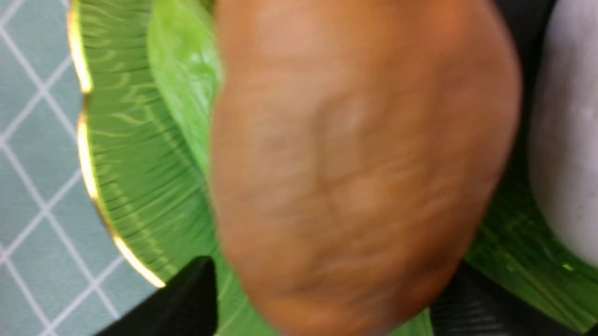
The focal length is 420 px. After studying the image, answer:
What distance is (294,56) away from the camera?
0.080 metres

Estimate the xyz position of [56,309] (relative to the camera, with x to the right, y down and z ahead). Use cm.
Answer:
(-13.2, 7.0, 22.3)

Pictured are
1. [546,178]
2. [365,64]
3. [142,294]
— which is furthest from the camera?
[142,294]

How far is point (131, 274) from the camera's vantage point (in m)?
0.209

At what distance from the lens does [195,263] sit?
11.0cm

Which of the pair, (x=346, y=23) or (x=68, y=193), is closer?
(x=346, y=23)

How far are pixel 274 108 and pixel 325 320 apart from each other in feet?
0.152

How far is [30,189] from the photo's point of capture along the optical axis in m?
0.226

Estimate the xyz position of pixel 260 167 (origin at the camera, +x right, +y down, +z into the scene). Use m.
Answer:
(-0.009, -0.002, 0.085)

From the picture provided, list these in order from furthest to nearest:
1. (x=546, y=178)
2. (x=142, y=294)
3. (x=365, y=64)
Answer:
(x=142, y=294), (x=546, y=178), (x=365, y=64)

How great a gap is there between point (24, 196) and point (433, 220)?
22.7 cm

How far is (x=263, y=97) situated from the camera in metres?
0.083

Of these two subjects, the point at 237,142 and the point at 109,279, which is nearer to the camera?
the point at 237,142

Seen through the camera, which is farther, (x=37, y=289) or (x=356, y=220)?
(x=37, y=289)

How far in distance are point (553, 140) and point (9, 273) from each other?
266 mm

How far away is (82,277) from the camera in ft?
0.714

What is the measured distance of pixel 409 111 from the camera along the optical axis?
7.9cm

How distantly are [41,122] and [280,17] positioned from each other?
0.643 ft

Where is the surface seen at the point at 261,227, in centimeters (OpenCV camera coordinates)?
(-0.9, 1.1, 8.7)

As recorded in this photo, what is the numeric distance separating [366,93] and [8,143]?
0.231m

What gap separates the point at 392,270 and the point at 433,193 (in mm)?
17

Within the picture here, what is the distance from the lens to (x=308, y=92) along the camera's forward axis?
7.8cm

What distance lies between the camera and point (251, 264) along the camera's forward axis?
9.1 centimetres
